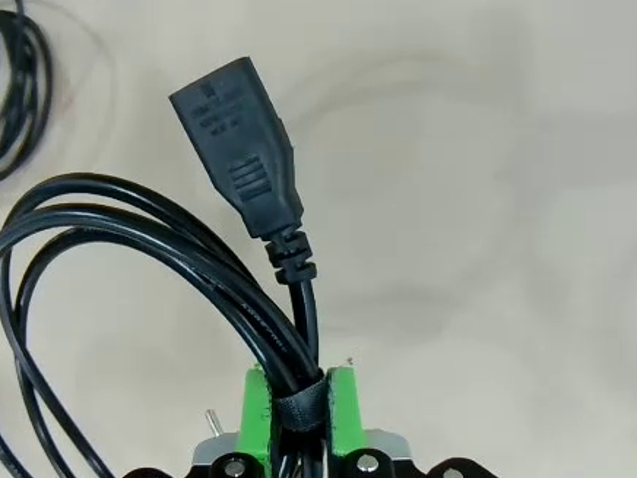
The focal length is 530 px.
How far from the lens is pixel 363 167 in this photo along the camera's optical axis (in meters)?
0.296

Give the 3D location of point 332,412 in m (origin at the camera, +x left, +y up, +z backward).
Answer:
(-0.004, -0.042, -0.125)

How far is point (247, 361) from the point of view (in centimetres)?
32.1

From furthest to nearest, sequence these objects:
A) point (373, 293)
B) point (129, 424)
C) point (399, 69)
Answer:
point (129, 424)
point (373, 293)
point (399, 69)

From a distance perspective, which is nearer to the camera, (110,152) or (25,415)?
(110,152)

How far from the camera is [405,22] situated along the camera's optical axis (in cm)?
27.9

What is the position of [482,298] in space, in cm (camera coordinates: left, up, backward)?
(-9.9, -3.5, -30.8)

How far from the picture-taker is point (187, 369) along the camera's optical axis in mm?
325

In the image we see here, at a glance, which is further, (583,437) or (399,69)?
(583,437)

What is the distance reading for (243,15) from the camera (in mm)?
282

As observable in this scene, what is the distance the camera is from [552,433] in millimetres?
324

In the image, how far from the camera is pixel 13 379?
1.096ft

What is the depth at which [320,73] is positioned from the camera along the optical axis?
11.29 inches

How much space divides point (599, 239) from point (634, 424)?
0.147 meters

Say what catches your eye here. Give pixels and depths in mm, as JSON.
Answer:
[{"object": "chunky plug", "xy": [243, 158], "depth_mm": 131}]

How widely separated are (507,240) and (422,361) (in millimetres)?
90

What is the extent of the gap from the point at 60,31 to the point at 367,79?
7.52 inches

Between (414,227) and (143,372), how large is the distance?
0.640ft
